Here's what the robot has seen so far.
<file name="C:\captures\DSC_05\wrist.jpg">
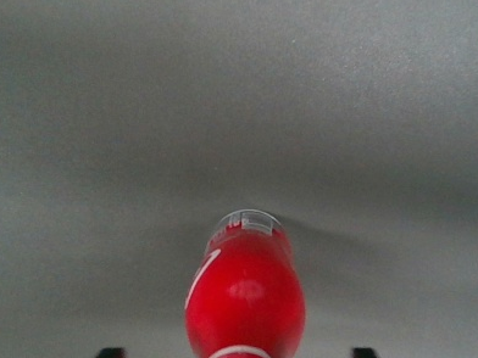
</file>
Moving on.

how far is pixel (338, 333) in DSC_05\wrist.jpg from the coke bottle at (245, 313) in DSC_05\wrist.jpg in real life Close to 0.163 m.
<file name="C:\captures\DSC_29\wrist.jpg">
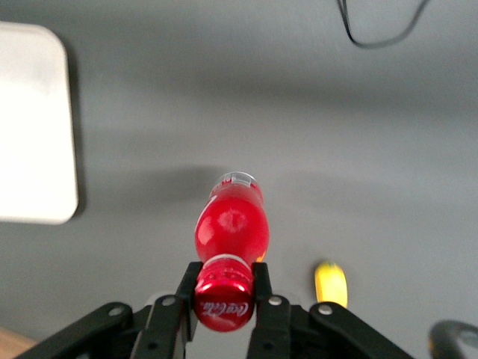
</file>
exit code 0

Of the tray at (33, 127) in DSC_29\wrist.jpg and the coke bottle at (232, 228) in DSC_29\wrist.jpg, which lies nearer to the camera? It looks like the coke bottle is nearer.
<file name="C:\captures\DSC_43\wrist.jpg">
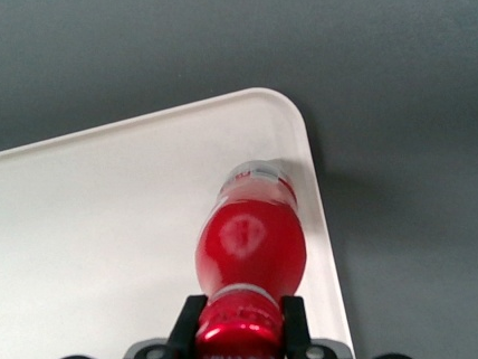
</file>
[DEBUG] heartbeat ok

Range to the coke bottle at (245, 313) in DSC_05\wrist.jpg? Around 0.166 m.
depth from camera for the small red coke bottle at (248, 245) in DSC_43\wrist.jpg Approximately 0.172 m.
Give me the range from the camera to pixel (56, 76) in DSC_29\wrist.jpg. About 0.382 m.
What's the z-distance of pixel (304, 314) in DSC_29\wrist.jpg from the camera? It's roughly 0.107 m from the lens.
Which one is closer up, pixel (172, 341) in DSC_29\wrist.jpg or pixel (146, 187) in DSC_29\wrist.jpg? pixel (172, 341) in DSC_29\wrist.jpg
